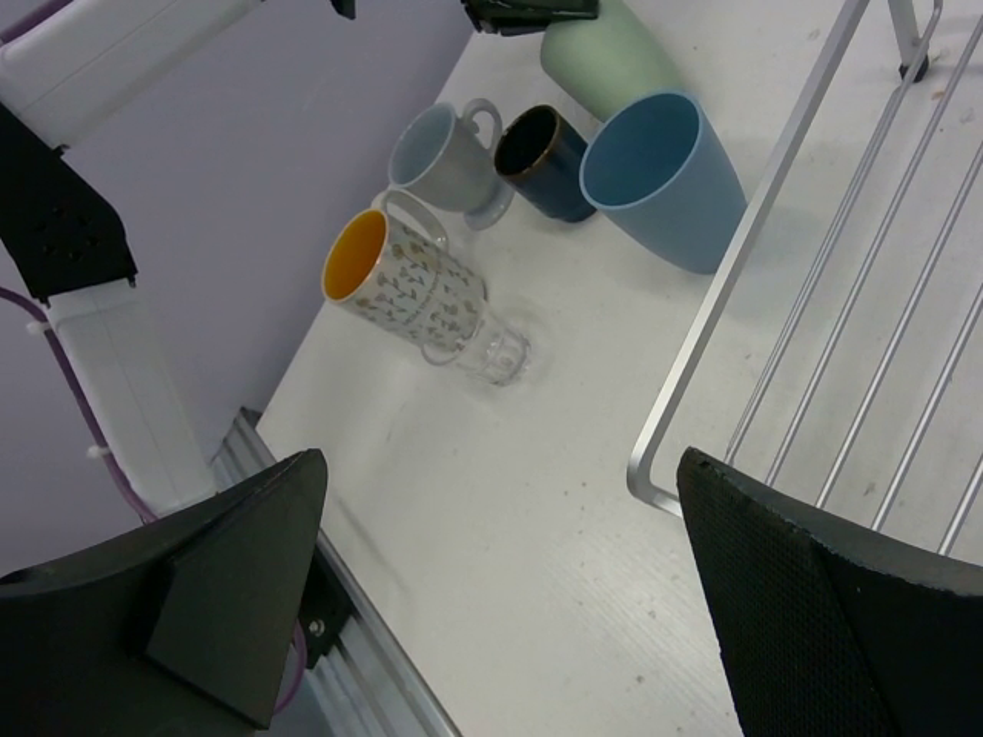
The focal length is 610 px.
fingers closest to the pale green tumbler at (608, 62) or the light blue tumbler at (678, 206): the light blue tumbler
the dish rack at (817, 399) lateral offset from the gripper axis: 17.4 cm right
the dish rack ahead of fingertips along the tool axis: 12.0 cm
